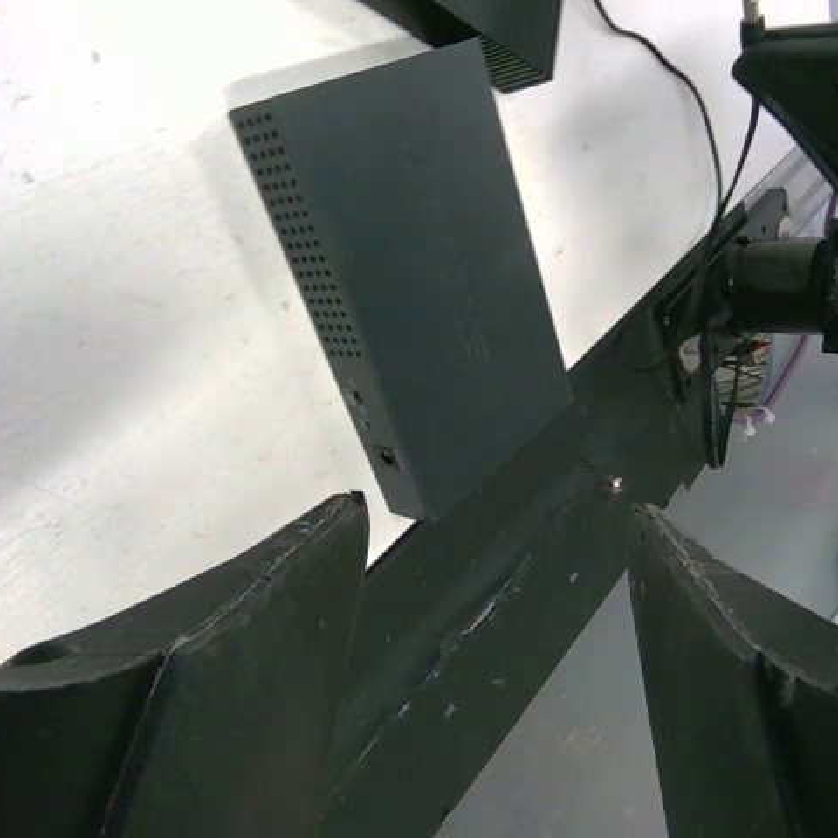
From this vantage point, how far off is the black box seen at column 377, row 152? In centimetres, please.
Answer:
25.4 centimetres.
